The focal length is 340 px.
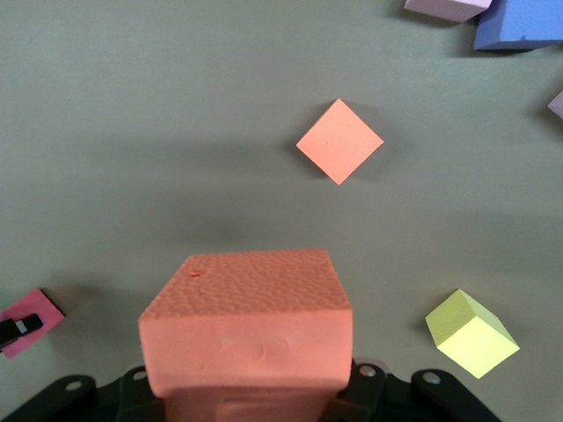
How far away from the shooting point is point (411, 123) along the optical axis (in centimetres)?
36.5

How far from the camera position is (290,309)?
95mm

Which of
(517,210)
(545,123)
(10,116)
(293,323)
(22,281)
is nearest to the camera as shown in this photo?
(293,323)

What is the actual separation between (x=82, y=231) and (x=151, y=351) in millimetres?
444

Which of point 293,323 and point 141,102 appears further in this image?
point 141,102

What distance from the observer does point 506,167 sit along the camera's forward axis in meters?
0.365

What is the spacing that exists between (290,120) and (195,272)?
0.951 ft

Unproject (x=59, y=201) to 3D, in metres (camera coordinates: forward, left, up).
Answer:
(0.456, 0.303, 0.014)

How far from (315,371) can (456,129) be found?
34.3 cm

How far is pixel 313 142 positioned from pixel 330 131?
0.062 feet

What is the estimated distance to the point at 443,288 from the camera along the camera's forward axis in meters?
0.419

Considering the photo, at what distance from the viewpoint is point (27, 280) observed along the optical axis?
20.10 inches

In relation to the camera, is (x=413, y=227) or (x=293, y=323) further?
(x=413, y=227)

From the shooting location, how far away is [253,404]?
0.099 meters

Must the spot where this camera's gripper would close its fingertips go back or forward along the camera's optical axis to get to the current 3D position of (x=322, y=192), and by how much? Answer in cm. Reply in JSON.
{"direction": "forward", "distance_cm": 23.8}

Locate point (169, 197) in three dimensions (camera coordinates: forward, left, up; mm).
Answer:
(431, 145, 19)

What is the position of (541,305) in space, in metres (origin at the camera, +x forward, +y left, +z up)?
(0.409, -0.312, -0.113)

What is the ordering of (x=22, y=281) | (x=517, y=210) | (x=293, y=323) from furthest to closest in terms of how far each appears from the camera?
(x=22, y=281), (x=517, y=210), (x=293, y=323)

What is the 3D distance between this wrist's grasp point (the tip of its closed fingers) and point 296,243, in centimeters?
26.5

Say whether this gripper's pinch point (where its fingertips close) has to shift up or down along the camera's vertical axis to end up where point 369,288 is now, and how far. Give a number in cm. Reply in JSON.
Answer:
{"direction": "down", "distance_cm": 3.8}

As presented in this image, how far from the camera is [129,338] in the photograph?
516mm

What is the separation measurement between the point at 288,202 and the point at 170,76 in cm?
19.7

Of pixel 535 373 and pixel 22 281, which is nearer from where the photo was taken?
pixel 535 373

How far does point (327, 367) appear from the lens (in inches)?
3.84

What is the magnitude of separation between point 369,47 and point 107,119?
1.028ft

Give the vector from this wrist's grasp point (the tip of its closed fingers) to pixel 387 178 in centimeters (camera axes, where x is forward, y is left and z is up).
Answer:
(22.3, -12.9, 9.9)

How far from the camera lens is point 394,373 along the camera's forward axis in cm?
46.8
